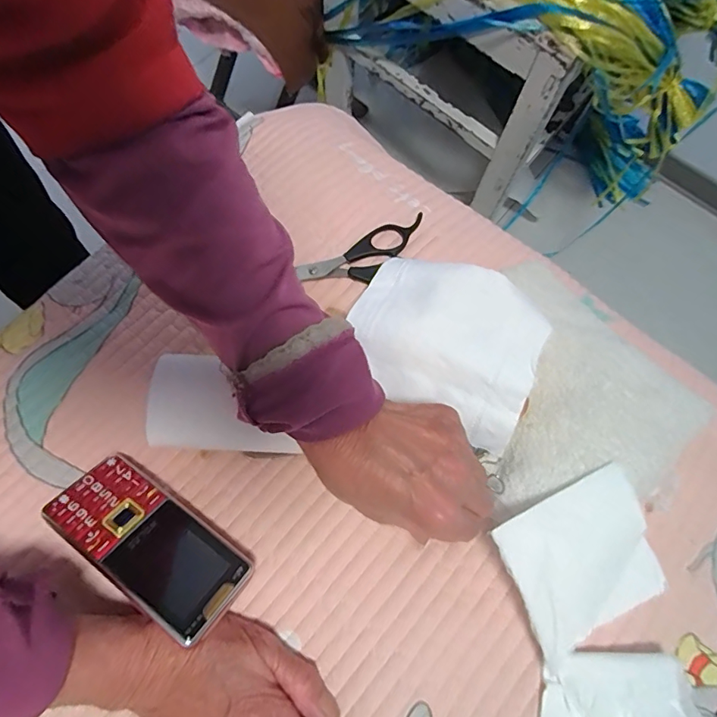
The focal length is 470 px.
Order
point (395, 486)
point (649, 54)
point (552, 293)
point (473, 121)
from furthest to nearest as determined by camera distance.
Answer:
point (473, 121) → point (649, 54) → point (552, 293) → point (395, 486)

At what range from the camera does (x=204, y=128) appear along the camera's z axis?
8.36 inches

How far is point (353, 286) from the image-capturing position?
374 mm

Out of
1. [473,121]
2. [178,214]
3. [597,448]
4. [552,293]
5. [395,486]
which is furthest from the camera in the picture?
[473,121]

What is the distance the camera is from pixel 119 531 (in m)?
0.28

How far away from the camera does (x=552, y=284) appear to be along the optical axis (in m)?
0.37

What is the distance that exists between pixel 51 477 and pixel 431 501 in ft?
0.81

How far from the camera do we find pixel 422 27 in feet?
2.28

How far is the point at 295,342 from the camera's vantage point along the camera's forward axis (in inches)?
9.44

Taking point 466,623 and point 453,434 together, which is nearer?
point 453,434

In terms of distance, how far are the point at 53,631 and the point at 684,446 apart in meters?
0.38

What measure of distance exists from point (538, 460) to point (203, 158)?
0.26m

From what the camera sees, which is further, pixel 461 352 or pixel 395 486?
pixel 461 352

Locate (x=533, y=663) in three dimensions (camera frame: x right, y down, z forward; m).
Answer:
(0.103, 0.181, 0.279)

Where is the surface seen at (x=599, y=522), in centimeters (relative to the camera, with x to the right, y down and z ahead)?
(14.3, 9.7, 27.9)

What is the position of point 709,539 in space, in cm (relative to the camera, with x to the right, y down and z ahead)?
(23.4, 12.1, 31.4)

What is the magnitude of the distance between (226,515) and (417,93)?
0.75 meters

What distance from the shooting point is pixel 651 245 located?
1228mm

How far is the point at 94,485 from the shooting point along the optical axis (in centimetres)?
29.6

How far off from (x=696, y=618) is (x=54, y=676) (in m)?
0.37

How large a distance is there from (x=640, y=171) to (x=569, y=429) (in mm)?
1038

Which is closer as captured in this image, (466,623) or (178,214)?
(178,214)

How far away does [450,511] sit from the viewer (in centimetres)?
23.7
